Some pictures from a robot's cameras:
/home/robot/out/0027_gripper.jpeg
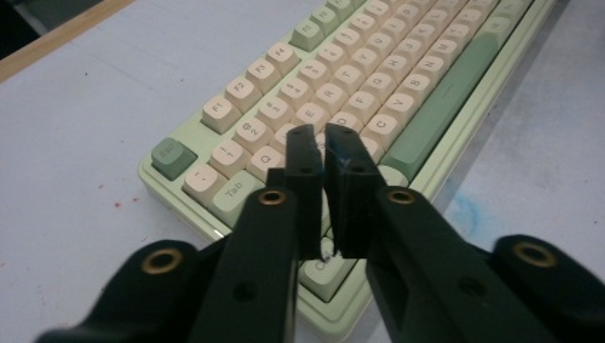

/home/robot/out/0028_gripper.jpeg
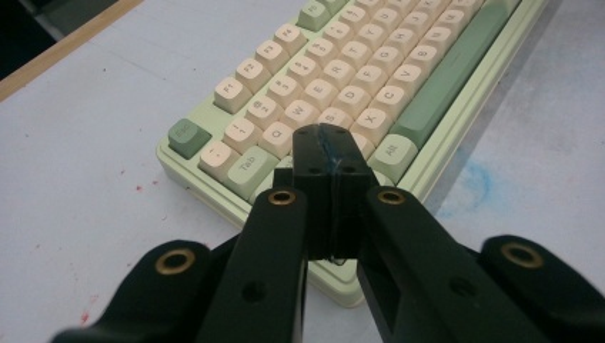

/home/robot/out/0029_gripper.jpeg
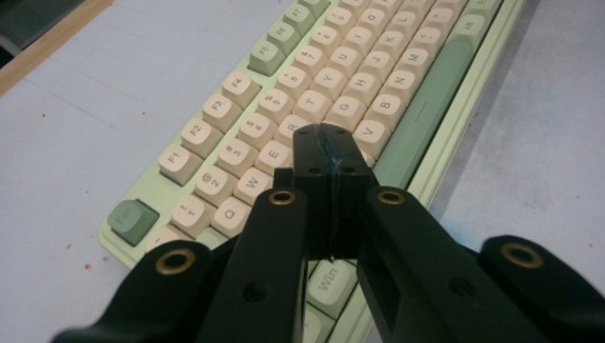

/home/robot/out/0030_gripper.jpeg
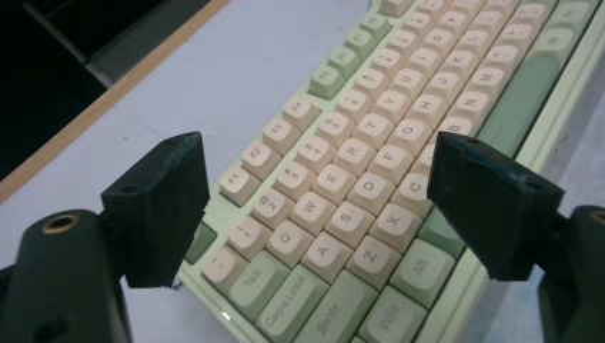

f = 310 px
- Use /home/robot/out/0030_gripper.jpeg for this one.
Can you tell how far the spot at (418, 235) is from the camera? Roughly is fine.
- Roughly 0.13 metres from the viewpoint.
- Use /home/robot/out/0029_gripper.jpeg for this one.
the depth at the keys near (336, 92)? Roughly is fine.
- It's about 0.18 metres away.
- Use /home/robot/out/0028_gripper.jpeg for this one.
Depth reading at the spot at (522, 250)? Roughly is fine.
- It's roughly 0.06 metres from the lens.
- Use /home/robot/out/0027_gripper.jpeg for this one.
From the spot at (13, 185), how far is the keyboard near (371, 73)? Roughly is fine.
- Around 0.26 metres.
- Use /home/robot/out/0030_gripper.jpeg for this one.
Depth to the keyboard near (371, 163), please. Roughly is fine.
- Around 0.16 metres.
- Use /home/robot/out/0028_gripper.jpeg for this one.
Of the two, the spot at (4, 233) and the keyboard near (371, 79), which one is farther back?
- It's the spot at (4, 233).
